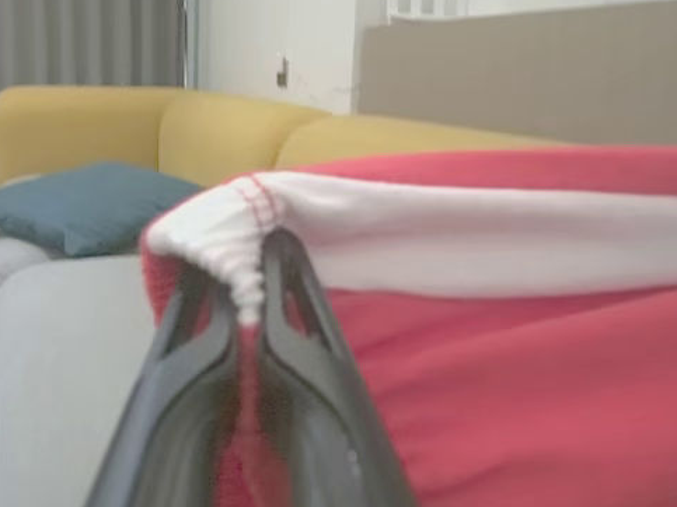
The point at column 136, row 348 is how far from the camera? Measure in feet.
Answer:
The depth is 3.3 feet.
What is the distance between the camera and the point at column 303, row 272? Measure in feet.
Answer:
It's 0.3 feet away.
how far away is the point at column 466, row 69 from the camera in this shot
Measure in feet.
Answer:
Approximately 4.7 feet.
